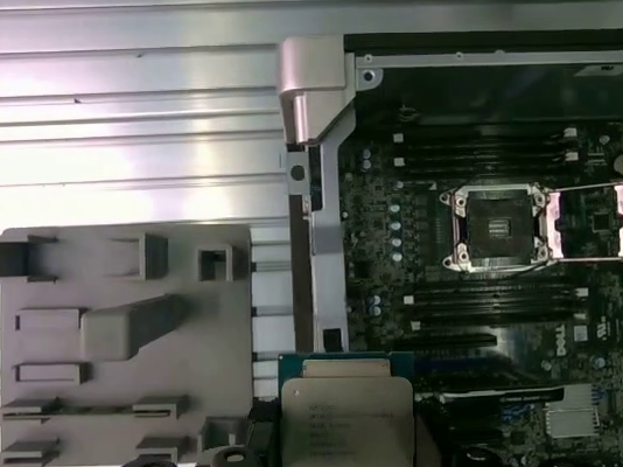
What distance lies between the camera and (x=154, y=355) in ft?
1.33

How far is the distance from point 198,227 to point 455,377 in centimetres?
25.3

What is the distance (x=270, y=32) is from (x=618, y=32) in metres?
0.28

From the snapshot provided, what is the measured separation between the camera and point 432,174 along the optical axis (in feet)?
1.31

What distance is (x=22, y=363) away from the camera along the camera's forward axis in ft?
1.30

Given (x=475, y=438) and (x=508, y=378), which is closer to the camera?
(x=508, y=378)

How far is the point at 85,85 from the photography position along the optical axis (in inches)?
16.63

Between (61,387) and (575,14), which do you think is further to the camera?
(575,14)

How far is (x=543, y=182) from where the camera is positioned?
401 millimetres

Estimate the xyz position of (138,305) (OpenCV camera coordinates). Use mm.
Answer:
(-118, 49, 314)

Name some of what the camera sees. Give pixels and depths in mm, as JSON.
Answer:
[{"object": "cpu", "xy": [347, 443], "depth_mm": 142}, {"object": "motherboard socket", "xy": [494, 229], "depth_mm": 397}]

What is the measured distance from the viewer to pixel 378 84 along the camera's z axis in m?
0.25

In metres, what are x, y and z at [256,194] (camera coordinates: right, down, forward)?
(-0.050, -0.035, 0.418)

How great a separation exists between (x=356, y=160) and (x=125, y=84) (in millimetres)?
221

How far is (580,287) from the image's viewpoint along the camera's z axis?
1.300 feet

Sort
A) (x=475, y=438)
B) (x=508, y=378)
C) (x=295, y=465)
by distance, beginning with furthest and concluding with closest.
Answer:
(x=475, y=438) → (x=508, y=378) → (x=295, y=465)

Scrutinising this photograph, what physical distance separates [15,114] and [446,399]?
1.440ft

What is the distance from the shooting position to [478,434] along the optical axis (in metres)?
0.39
